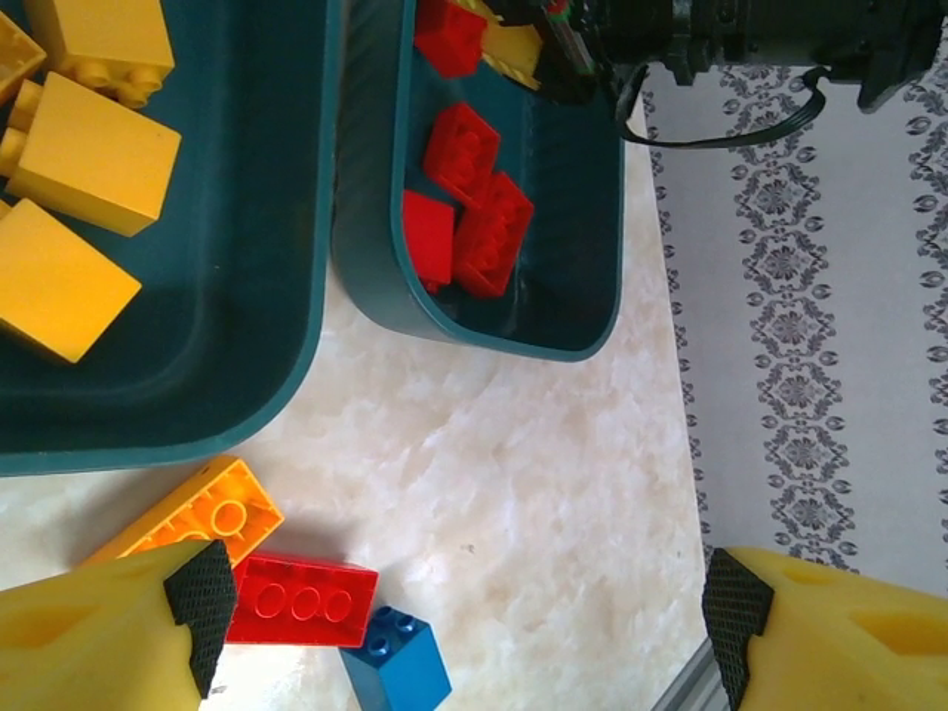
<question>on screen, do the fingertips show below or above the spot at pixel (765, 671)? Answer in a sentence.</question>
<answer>The fingertips appear above the spot at pixel (765, 671) in the photo.</answer>
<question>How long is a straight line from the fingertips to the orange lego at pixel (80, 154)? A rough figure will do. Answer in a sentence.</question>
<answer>Measured at the fingertips, my distance to the orange lego at pixel (80, 154) is 17 cm.</answer>
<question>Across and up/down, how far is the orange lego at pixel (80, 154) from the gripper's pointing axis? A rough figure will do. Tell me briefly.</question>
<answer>Shift 12 cm to the left and 5 cm up.</answer>
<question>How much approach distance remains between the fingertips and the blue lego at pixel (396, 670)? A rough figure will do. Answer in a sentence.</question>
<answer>The approach depth from the fingertips to the blue lego at pixel (396, 670) is about 10 cm.</answer>
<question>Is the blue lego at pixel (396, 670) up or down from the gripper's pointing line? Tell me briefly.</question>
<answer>You'd move down.</answer>
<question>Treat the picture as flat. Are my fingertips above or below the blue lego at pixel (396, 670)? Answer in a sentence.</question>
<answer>In the picture, the fingertips are above the blue lego at pixel (396, 670).</answer>
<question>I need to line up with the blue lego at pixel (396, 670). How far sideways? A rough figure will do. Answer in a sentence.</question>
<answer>The lateral shift required before the jaws line up with the blue lego at pixel (396, 670) is 3 cm to the left.</answer>
